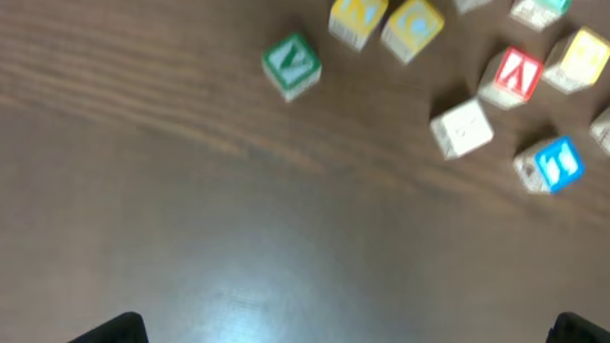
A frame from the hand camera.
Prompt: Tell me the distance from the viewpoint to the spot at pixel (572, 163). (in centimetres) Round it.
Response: 28cm.

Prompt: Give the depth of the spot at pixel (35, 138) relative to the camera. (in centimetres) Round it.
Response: 31cm.

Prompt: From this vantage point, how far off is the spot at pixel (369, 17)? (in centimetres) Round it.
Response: 29cm.

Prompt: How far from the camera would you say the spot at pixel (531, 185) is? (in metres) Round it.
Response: 0.30m.

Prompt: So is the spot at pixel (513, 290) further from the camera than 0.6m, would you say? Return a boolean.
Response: False

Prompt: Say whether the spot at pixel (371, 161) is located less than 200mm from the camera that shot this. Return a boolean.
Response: False

